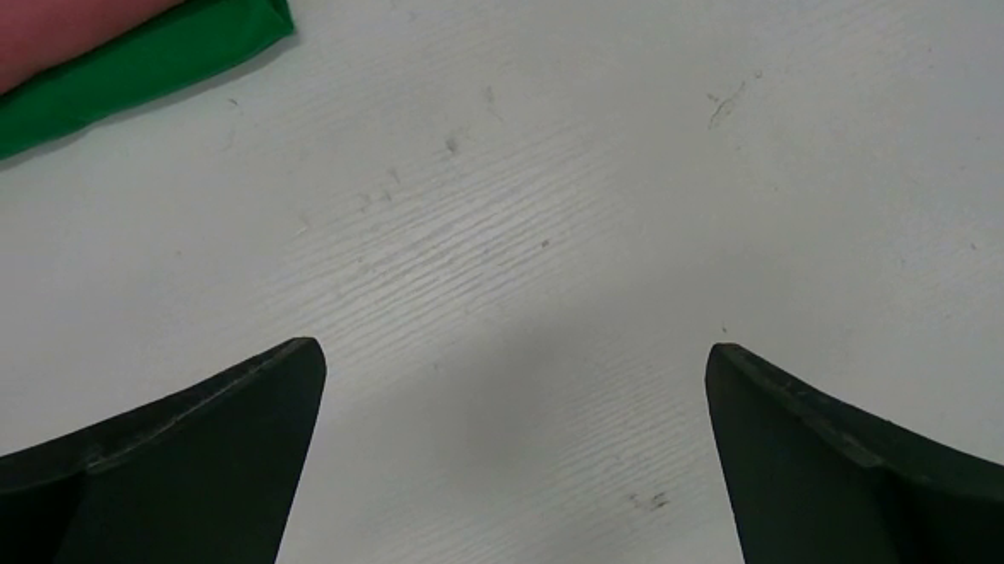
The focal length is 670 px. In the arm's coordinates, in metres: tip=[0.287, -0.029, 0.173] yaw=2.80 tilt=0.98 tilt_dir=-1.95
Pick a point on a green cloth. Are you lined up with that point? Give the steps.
Green cloth: at (229, 23)
Spot straight below the gripper: (506, 349)
Offset right in the picture ≈ -0.122 m
Offset up in the picture ≈ 0.139 m
Picture right, in the arm's axes = (cos(yaw), sin(yaw)) = (cos(2.80), sin(2.80)) = (-0.942, 0.335)
Picture up, in the arm's axes = (-sin(yaw), cos(yaw)) = (-0.335, -0.942)
Move = offset right * picture right + offset up * picture up = -0.122 * (-0.942, 0.335) + 0.139 * (-0.335, -0.942) = (0.068, -0.172) m
Target = tip + move = (0.287, -0.029) + (0.068, -0.172) = (0.355, -0.201) m
Length of the move = sqrt(0.068^2 + (-0.172)^2) = 0.185 m
Lined up (within 0.02 m)? 0.185 >= 0.02, so no
